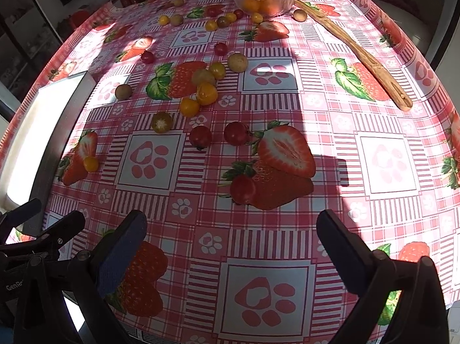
the red tomato at (236,132) real width = 22 millimetres
